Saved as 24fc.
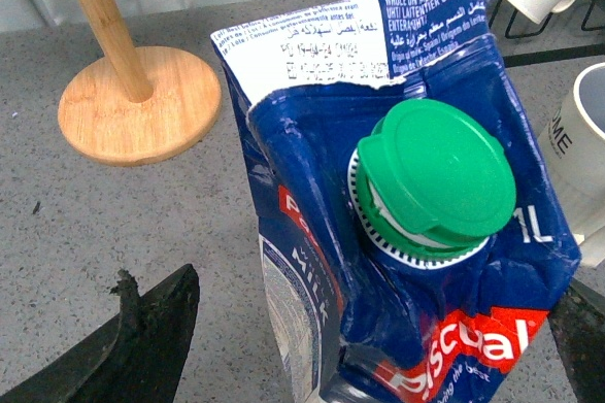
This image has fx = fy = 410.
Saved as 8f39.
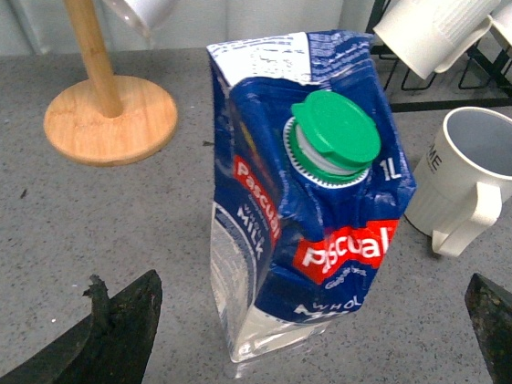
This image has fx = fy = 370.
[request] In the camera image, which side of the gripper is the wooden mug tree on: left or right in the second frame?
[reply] Left
